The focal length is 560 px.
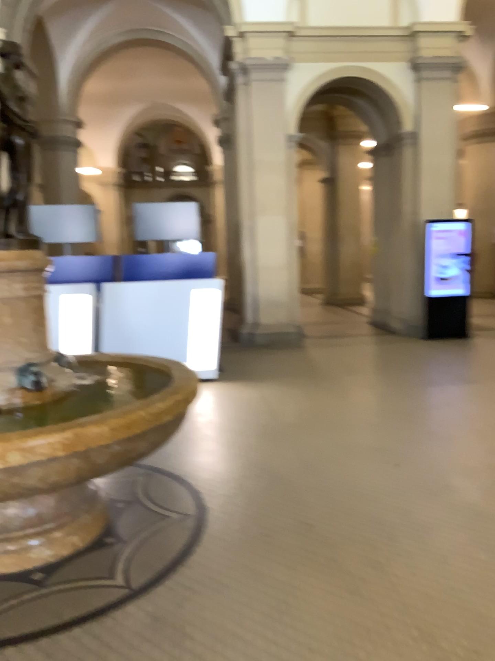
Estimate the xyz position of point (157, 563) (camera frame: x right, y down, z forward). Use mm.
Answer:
(-432, 1108, 2633)

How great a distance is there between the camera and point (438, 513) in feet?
9.89

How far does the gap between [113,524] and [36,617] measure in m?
0.77

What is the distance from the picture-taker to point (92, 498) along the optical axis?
3031 millimetres

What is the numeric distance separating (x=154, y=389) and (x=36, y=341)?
70 cm

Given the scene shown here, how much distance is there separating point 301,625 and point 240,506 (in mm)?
1048

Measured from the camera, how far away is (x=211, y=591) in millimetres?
2406

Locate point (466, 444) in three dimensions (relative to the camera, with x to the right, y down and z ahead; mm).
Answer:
(1567, 829, 3994)

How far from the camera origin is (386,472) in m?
3.57

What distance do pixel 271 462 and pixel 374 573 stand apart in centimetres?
140

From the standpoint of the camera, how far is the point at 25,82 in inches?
111

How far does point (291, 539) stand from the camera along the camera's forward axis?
9.16 ft

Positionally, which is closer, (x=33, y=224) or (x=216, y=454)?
(x=33, y=224)

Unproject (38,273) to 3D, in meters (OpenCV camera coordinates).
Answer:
(-1.05, -0.28, 2.80)

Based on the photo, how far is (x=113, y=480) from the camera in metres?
3.51

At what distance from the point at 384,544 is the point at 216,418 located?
2306mm

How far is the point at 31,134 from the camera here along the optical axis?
284cm

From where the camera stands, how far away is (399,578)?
2447 mm

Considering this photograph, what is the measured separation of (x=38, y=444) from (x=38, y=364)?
81cm
